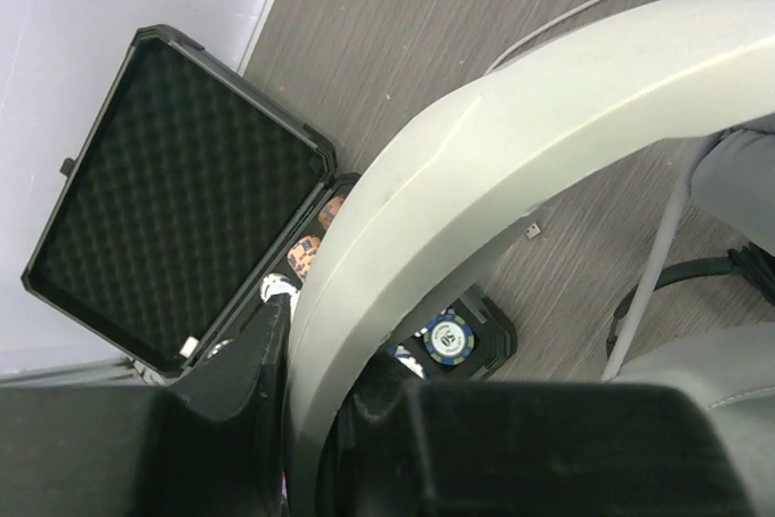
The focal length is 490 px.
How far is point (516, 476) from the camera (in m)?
0.030
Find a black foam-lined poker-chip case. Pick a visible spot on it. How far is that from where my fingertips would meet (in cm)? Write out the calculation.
Where the fingertips would meet: at (306, 305), depth ≈ 14.9 cm
Black foam-lined poker-chip case: at (202, 185), depth ≈ 49.7 cm
Forward = object depth − fingertip depth = 49.7 − 14.9 = 34.8 cm
Right of the fingertips ≈ -11.0 cm
Down from the fingertips ≈ -7.9 cm
Total distance = √(forward² + right² + down²) = √(34.8² + (-11.0)² + (-7.9)²) = 37.3 cm
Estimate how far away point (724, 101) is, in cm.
6.4
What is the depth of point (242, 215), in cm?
50.2
